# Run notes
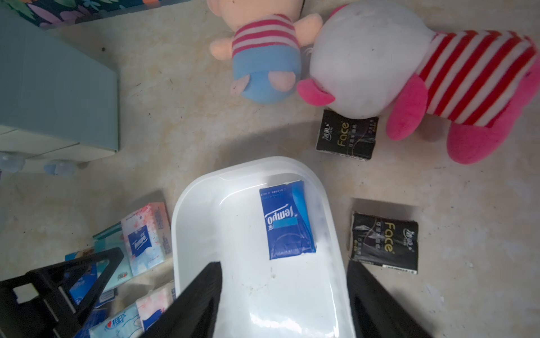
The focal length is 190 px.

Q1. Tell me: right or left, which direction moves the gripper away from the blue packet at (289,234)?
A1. left

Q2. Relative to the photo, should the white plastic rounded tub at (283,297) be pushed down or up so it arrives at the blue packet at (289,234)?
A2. up

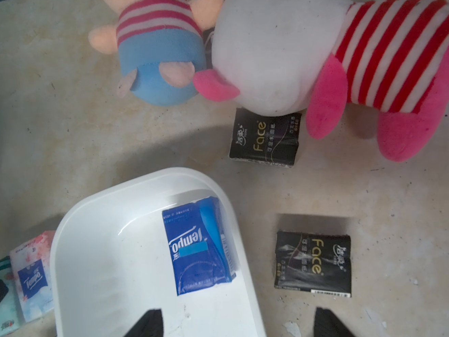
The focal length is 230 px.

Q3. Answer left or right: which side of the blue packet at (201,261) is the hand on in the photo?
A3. right

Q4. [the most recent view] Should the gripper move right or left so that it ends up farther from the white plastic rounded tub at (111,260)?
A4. right

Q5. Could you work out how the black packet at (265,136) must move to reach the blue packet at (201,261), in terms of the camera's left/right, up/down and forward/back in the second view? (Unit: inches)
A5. left 2.2 inches, then down 4.1 inches, then back 0.5 inches

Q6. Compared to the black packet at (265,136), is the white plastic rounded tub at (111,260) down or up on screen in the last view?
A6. down

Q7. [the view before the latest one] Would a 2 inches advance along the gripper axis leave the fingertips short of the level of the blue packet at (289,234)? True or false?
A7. true

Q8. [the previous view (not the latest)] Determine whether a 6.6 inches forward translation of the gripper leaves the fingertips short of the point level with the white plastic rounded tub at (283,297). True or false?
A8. false

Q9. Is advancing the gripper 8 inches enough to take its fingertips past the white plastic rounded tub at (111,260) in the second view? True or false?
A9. true

